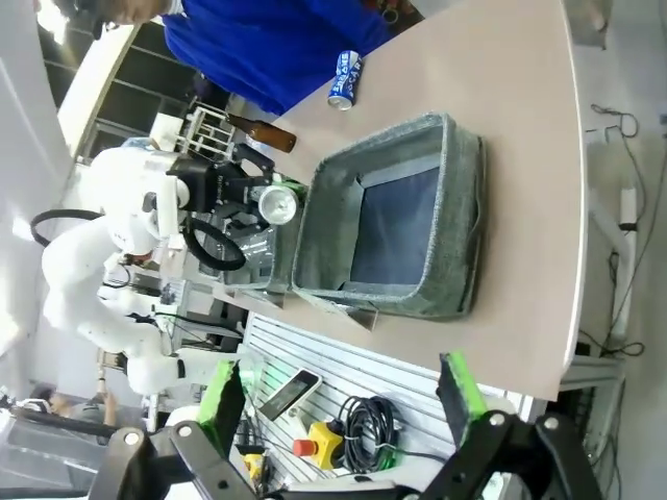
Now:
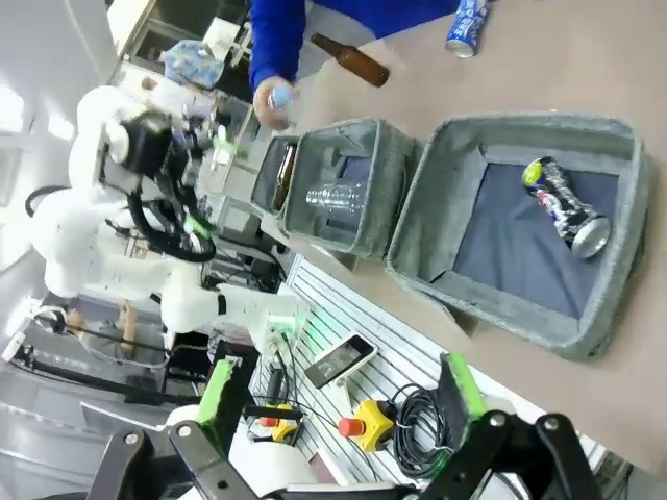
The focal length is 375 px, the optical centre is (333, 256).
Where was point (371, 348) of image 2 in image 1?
[316, 378]
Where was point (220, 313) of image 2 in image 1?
[180, 376]
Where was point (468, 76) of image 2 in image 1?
[350, 124]
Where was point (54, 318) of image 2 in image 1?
[37, 408]
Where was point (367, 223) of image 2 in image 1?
[279, 258]
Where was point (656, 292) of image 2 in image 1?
[503, 241]
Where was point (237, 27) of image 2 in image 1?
[180, 120]
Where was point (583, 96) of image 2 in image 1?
[429, 111]
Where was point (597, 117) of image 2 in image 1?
[416, 119]
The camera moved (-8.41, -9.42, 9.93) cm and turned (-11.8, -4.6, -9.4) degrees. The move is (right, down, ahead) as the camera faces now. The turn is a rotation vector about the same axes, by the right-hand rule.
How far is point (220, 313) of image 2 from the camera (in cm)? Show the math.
Match in image 1: (180, 376)
Lens distortion: too large to triangulate
Depth ≈ 102.5 cm
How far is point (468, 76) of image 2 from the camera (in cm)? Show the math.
Match in image 1: (350, 124)
Lens distortion: too large to triangulate
Depth ≈ 55.8 cm
